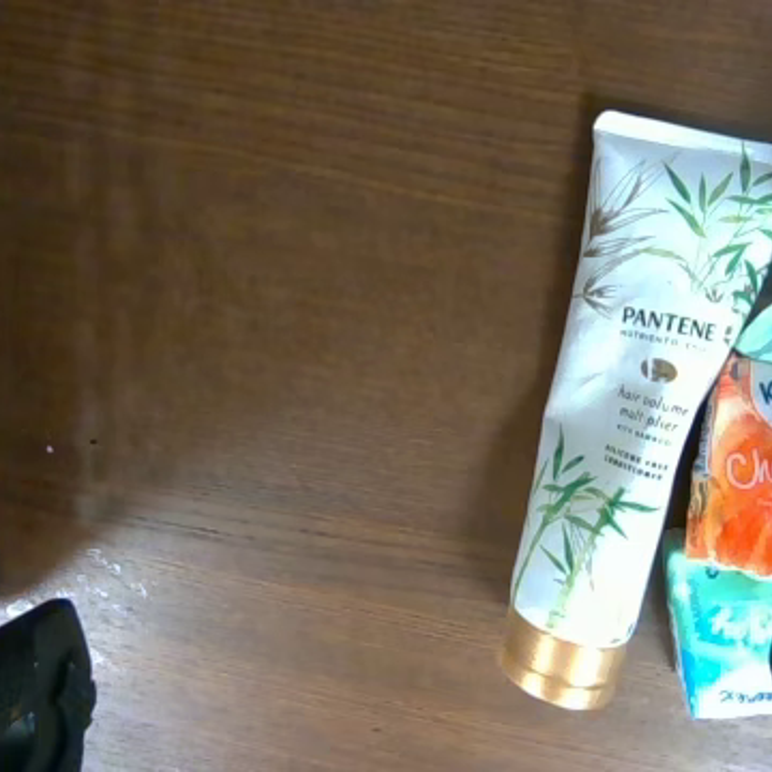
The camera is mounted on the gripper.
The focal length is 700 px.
<question>If the wrist turned the camera away from the Pantene tube, would it be turning right or left?</question>
<answer>left</answer>
<question>Answer true or false: in the wrist camera view, the gripper is to the right of the Pantene tube.</question>
<answer>false</answer>
